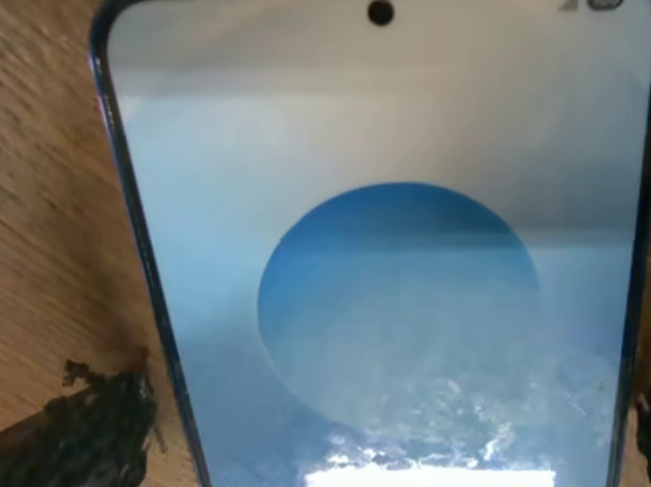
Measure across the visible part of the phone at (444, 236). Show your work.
True span: about 8.2 cm
Edge pixels: (135, 236), (648, 236)
Span in the image = 648 - 135 = 513 px
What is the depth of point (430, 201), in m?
0.082
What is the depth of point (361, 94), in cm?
7.6
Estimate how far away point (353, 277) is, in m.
0.086
